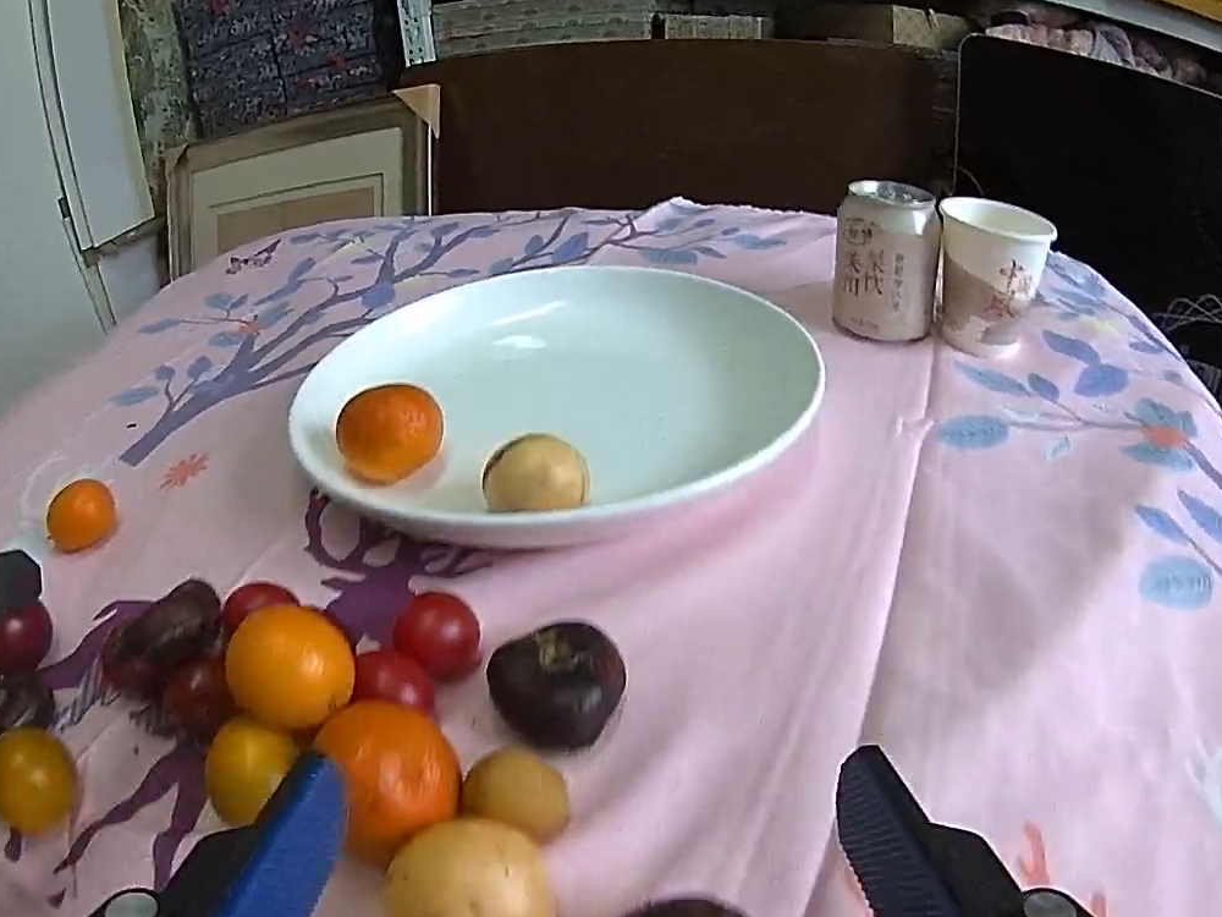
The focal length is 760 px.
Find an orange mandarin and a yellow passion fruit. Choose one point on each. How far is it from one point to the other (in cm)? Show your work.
Orange mandarin: pixel (390, 433), depth: about 30.6 cm
Yellow passion fruit: pixel (537, 473), depth: about 28.0 cm
Offset in the image plane: about 6.8 cm
Depth offset = 30.6 - 28.0 = 2.6 cm
Distance = sqrt(offset in the image plane^2 + depth offset^2) = sqrt(6.8^2 + 2.6^2) = 7.3 cm
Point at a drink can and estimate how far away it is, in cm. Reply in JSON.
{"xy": [885, 259], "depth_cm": 38.8}
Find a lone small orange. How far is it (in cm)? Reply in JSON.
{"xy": [81, 516], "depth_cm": 32.1}
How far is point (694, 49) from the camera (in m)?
0.976
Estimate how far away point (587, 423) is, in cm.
36.3
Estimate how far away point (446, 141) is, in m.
1.163
